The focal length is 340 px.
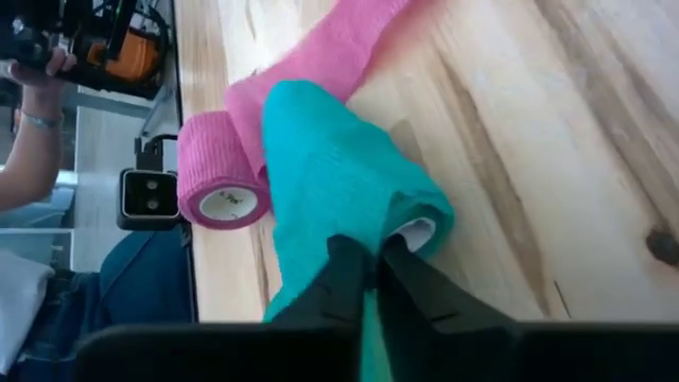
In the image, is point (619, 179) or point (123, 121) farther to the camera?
point (123, 121)

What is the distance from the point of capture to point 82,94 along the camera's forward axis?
102.08 inches

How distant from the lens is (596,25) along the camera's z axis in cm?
9.0

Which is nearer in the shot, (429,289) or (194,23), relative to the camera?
(429,289)

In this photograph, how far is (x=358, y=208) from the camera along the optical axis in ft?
0.32

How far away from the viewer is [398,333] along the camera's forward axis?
0.278 ft

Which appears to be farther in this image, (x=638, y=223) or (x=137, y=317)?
(x=137, y=317)

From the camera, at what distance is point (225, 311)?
239mm

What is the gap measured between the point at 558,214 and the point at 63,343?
2.306 feet

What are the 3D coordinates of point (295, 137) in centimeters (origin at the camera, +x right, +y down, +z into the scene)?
(-1.5, -1.9, 12.2)

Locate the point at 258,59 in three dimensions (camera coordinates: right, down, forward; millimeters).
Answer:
(-53, -88, 231)

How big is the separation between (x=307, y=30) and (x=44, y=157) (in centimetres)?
65.1

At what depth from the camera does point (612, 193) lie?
0.09 metres

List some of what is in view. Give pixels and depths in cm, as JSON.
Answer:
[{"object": "bandage", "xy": [340, 171], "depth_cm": 10.5}, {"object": "pink roll", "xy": [218, 171], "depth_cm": 16.0}]

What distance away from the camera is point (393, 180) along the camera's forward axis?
0.316ft

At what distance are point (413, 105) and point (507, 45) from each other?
0.122 feet

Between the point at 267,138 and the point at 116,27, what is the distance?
630mm

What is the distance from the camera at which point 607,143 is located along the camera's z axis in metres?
0.09
